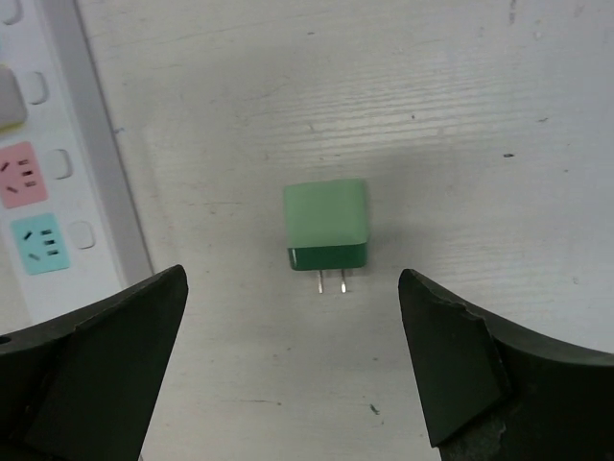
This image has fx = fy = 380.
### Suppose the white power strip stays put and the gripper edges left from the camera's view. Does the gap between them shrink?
yes

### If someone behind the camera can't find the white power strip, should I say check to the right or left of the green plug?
left

